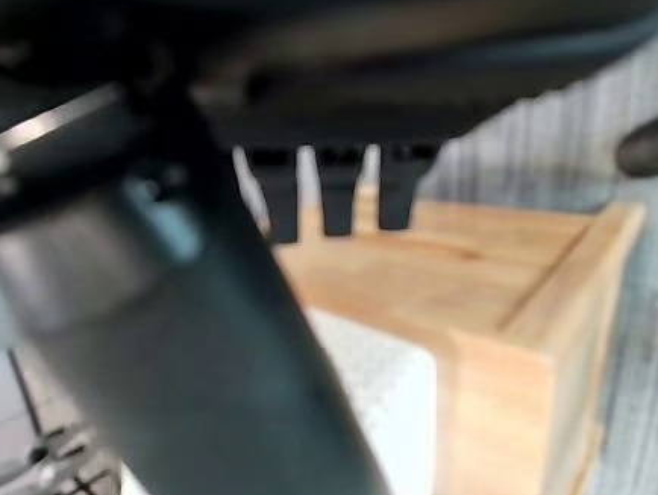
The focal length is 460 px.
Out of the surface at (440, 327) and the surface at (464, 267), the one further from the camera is the surface at (464, 267).
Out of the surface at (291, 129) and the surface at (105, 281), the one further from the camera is the surface at (291, 129).
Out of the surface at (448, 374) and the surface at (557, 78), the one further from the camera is the surface at (448, 374).
